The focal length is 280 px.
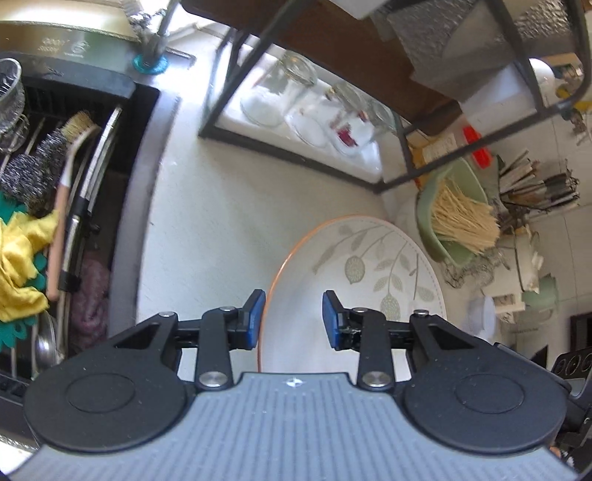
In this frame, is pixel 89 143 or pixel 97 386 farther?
pixel 89 143

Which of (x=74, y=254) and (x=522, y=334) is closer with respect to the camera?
(x=74, y=254)

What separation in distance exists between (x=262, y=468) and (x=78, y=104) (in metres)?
0.343

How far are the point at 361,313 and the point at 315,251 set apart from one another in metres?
0.083

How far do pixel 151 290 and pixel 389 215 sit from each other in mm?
367

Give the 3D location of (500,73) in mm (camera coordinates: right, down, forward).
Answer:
(211, -166, 190)

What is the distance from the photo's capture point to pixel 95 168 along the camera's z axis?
0.210 metres

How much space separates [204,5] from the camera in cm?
18.7

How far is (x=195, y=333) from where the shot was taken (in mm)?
91

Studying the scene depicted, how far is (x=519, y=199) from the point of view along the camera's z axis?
0.525 meters

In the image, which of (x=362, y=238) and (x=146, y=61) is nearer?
(x=362, y=238)

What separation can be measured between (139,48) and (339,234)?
32.1cm

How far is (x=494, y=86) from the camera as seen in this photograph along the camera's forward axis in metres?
0.211

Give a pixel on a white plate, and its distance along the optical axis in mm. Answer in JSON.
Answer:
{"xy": [355, 281], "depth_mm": 215}

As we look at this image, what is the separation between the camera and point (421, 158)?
522 mm

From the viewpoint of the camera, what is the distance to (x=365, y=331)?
88 millimetres

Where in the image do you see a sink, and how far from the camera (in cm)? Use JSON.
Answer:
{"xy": [67, 185], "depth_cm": 22.2}

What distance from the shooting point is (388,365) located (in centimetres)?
6.6

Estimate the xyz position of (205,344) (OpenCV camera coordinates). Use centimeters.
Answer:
(-2.7, 3.4, 7.6)
